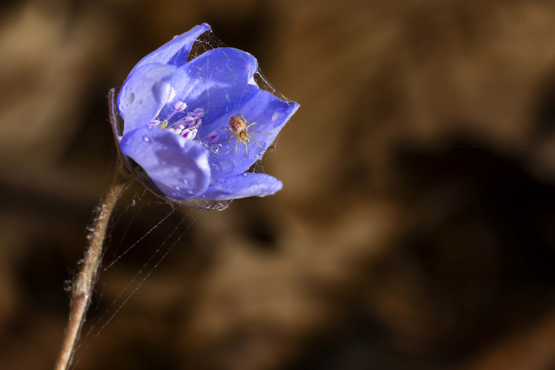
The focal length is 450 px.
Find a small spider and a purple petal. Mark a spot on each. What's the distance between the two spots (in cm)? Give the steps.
Small spider: at (242, 131), depth ≈ 4.9 cm
Purple petal: at (214, 82), depth ≈ 5.0 cm
Offset in the image plane ≈ 0.6 cm
Depth offset = 5.0 − 4.9 = 0.1 cm
Total distance = √(offset in the image plane² + depth offset²) = √(0.6² + 0.1²) = 0.6 cm
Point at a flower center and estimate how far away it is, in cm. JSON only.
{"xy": [181, 120], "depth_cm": 5.1}
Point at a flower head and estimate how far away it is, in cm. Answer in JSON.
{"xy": [198, 121], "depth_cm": 5.1}
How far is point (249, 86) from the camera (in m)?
0.05
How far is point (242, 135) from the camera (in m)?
0.05
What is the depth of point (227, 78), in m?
0.05
